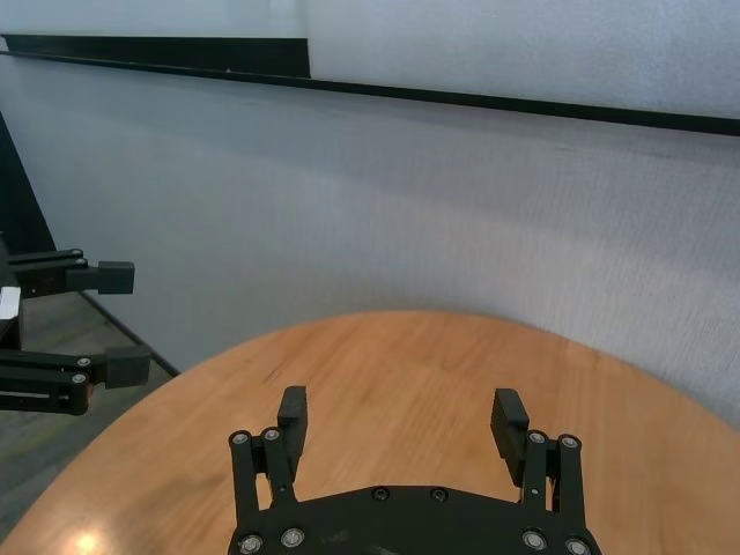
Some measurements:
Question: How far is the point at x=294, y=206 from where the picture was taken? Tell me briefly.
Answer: The point at x=294, y=206 sits 0.743 meters from the camera.

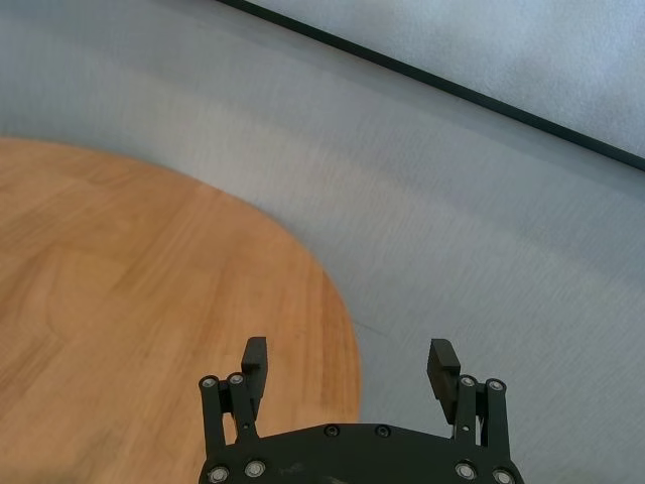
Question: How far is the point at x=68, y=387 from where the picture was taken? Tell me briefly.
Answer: The point at x=68, y=387 sits 0.261 meters from the camera.

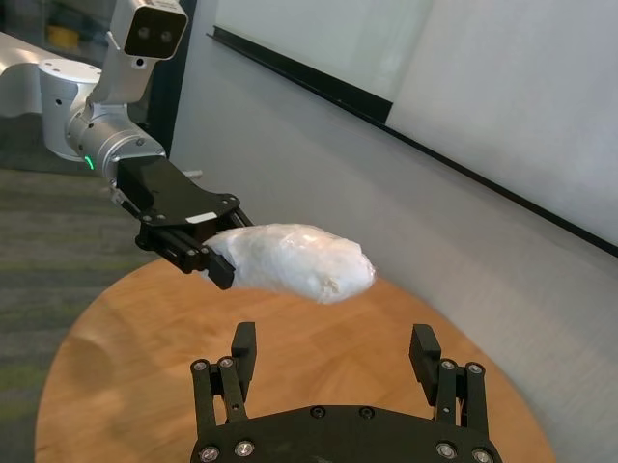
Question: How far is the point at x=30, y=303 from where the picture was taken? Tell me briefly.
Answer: The point at x=30, y=303 sits 1.409 meters from the camera.

